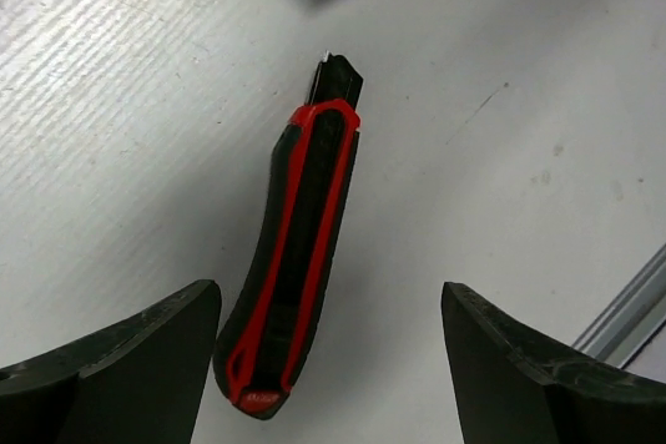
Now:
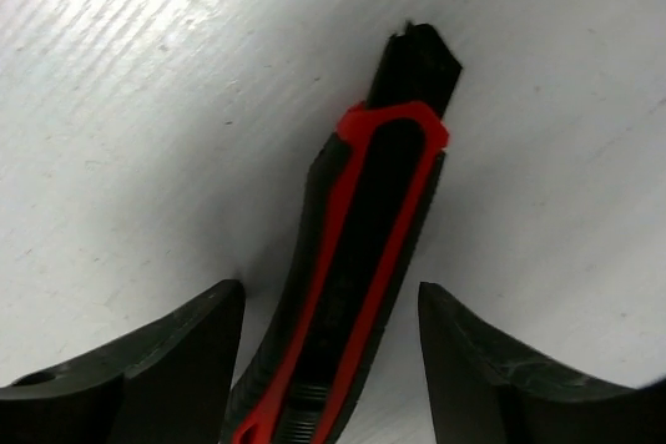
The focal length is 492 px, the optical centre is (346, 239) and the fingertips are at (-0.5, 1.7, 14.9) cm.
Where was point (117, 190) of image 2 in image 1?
[141, 171]
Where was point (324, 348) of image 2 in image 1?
[291, 282]
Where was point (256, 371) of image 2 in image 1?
[243, 301]
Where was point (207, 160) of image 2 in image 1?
[204, 147]
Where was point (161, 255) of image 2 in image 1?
[169, 220]
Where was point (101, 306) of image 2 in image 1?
[121, 264]
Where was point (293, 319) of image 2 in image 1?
[268, 258]
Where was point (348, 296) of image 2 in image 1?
[304, 238]
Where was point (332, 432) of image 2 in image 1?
[301, 355]
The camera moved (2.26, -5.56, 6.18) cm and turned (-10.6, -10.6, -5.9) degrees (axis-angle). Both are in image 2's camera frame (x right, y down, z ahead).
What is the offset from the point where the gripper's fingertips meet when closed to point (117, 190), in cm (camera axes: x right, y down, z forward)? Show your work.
Match in image 1: (141, 171)
Lens distortion: small
Without the rotation = (141, 171) rotated by (10.6, 10.6, 5.9) degrees = (247, 65)
Parallax in x = 247 - 117 = 130 px
Pixels from centre = 247 - 346 = -99 px
Depth = (focal length × move right - pixels from centre × move ahead) / parallax = (492 × 2.26 - (-99) × 6.18) / 130 = (1111.92 - (-611.82)) / 130 = 1723.74 / 130 = 13.3 cm
Right of the camera = (x - centre x) × depth / focal length = (117 - 346) × 13.3 / 492 = -6.2 cm
Down from the camera = (y - centre y) × depth / focal length = (190 - 239) × 13.3 / 492 = -1.3 cm
Offset = (right, down, depth) - fingertips = (-6.2, -1.3, 13.3) - (-0.5, 1.7, 14.9) = (-5.7, -3.0, -1.6) cm
Between the fingers? no
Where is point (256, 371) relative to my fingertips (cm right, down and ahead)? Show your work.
Match in image 1: (243, 301)
Lens distortion: small
Without the rotation = (243, 301) rotated by (10.6, 10.6, 5.9) degrees = (335, 203)
Parallax in y = 203 - 371 = -168 px
Pixels from centre = 203 - 239 = -36 px
Depth = (focal length × move down - pixels from centre × move ahead) / parallax = (492 × (-5.56) - (-36) × 6.18) / (-168) = (-2735.52 - (-222.48)) / (-168) = -2513.04 / (-168) = 15.0 cm
Right of the camera = (x - centre x) × depth / focal length = (256 - 346) × 15.0 / 492 = -2.7 cm
Down from the camera = (y - centre y) × depth / focal length = (371 - 239) × 15.0 / 492 = 4.0 cm
Offset = (right, down, depth) - fingertips = (-2.7, 4.0, 15.0) - (-0.5, 1.7, 14.9) = (-2.2, 2.3, 0.1) cm
Between the fingers? maybe
